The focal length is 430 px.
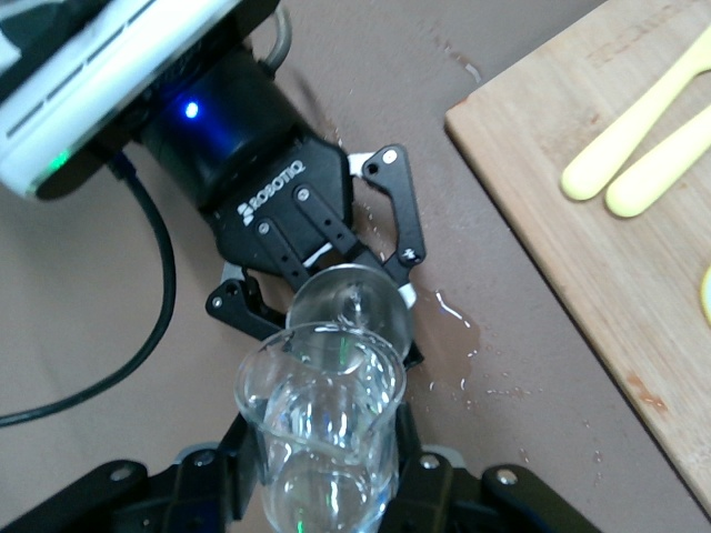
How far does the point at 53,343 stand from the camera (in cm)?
33.9

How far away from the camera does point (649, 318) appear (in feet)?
0.764

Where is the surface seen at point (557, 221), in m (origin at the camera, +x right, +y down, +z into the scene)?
(0.114, -0.027, 0.246)

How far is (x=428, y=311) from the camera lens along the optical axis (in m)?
0.276

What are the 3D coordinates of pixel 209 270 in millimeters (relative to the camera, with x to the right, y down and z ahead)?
(-108, 2, 312)

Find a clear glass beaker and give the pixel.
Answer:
(322, 428)

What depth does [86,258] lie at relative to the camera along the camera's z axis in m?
0.336

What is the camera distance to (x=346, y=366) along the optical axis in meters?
0.144

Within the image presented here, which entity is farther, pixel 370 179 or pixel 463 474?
pixel 370 179

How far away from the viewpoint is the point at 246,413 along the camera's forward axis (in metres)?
0.134

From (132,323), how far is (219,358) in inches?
3.03

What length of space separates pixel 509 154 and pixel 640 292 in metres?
0.106

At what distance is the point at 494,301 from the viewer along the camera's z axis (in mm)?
268

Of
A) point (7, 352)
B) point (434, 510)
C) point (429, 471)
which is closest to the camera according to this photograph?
point (434, 510)

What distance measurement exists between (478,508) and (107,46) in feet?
0.528

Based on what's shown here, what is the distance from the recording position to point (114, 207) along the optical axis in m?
0.333

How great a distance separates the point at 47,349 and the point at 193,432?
14.4cm

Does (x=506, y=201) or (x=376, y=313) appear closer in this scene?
(x=376, y=313)
